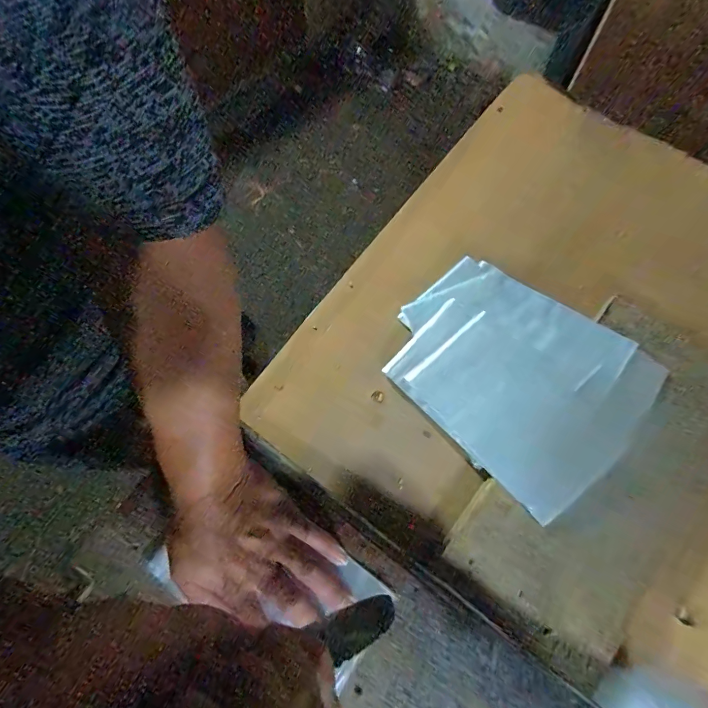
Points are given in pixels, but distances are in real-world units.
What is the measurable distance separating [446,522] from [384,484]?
67 mm

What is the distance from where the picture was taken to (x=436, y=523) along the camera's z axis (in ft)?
1.230

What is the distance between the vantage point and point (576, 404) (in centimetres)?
40.0

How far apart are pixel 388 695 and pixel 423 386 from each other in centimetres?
25.8

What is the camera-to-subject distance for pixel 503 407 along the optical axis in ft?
1.335

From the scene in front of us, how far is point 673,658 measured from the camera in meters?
0.364

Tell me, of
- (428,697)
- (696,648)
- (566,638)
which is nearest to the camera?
(428,697)

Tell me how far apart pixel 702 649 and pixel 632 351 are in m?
0.289

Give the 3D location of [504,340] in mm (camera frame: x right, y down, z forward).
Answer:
(159, -14, 423)

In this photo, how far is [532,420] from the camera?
0.399 m

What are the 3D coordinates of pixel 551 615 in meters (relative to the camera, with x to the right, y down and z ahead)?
(0.171, 0.227, 0.347)

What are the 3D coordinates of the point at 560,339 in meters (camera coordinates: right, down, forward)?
(0.216, -0.015, 0.418)

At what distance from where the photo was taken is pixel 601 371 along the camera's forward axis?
40.4cm

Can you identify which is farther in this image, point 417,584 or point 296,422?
point 296,422

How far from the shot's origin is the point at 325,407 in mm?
430

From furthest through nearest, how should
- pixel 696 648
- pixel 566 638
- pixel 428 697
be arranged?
pixel 696 648
pixel 566 638
pixel 428 697

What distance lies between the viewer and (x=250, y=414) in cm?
41.5

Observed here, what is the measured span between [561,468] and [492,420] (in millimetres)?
76

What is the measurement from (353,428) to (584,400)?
235 millimetres

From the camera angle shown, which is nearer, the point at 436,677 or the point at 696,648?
the point at 436,677

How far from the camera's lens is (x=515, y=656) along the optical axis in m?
0.320

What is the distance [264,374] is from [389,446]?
0.153 m

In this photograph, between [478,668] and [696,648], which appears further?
[696,648]
